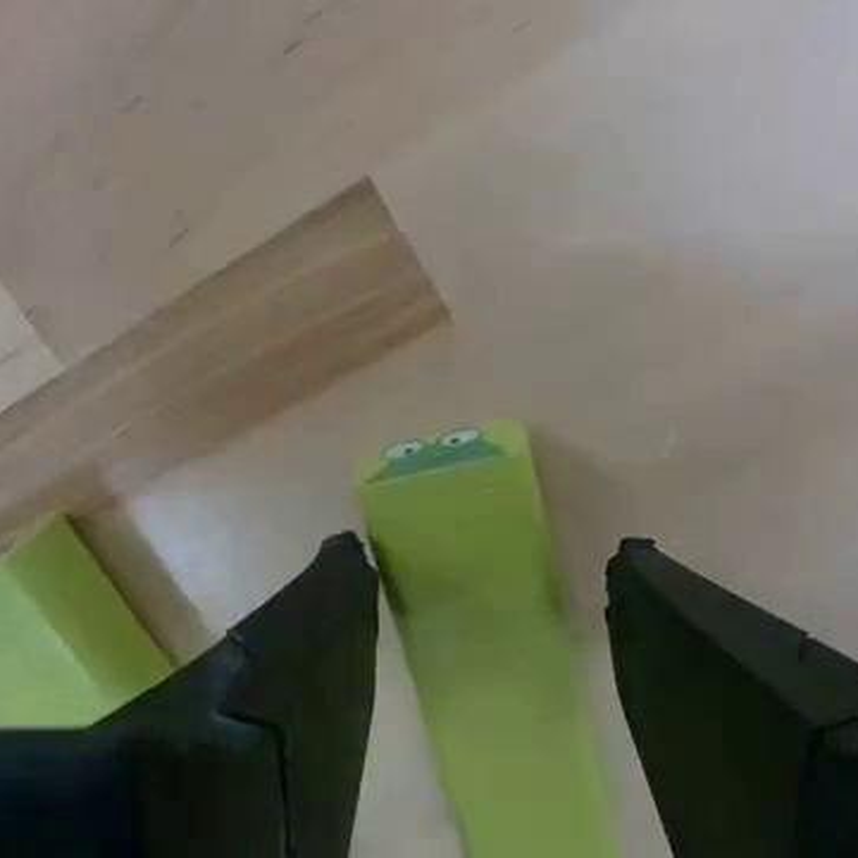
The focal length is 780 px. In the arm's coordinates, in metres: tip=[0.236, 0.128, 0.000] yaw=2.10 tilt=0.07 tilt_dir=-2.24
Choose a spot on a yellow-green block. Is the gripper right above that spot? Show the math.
Yellow-green block: pixel (475, 623)
Spot straight below the gripper: (495, 571)
Gap right in the picture ≈ -0.003 m
Gap up in the picture ≈ -0.007 m
Picture right, in the arm's axes = (cos(yaw), sin(yaw)) = (cos(2.10), sin(2.10)) = (-0.505, 0.863)
Picture up, in the arm's axes = (-sin(yaw), cos(yaw)) = (-0.863, -0.505)
Move = gap right × picture right + gap up × picture up = -0.003 × (-0.505, 0.863) + (-0.007) × (-0.863, -0.505) = (0.008, 0.001) m
Goal = tip + move = (0.236, 0.128) + (0.008, 0.001) = (0.244, 0.129) m
Length of the move = √(0.008² + 0.001²) = 0.008 m
Lined up (within 0.02 m)? 0.008 < 0.02, so yes
